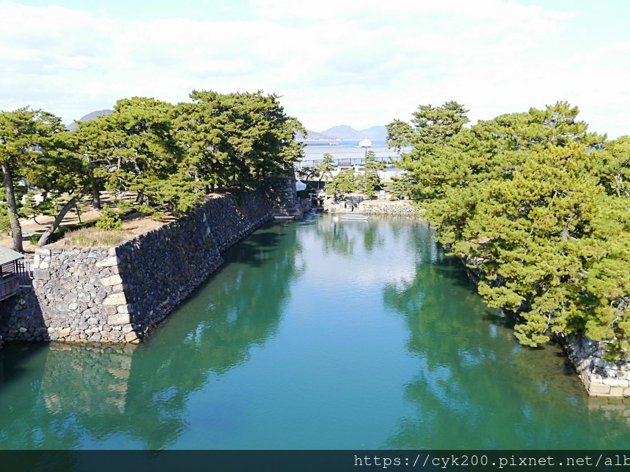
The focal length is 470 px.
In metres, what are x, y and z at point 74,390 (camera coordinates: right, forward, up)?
(-9.91, 19.27, -6.38)

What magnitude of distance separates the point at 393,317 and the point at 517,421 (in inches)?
427

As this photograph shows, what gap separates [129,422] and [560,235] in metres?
18.3

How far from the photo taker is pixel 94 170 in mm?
26870

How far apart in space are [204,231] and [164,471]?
24242 mm

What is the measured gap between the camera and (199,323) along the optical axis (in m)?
26.3

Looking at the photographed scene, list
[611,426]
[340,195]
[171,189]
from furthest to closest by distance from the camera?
[340,195] > [171,189] > [611,426]

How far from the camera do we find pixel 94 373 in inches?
810

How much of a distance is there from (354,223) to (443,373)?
3785 centimetres

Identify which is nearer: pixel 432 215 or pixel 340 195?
pixel 432 215

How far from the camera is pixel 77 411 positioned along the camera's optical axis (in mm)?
17768

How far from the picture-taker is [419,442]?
16087 millimetres

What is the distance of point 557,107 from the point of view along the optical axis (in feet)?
85.8

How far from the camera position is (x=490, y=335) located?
80.8ft

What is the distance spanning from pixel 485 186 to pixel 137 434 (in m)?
20.8

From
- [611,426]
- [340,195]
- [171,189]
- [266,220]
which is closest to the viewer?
[611,426]

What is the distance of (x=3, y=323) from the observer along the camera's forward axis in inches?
891

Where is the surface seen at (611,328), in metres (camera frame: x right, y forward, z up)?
(9.91, 16.04, -3.11)

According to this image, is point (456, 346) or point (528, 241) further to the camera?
point (456, 346)

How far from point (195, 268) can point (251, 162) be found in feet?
58.0

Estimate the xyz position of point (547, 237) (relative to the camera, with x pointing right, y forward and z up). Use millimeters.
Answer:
(9502, 19530, -41)

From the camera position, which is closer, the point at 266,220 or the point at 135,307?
the point at 135,307

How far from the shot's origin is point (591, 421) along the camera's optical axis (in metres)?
17.1
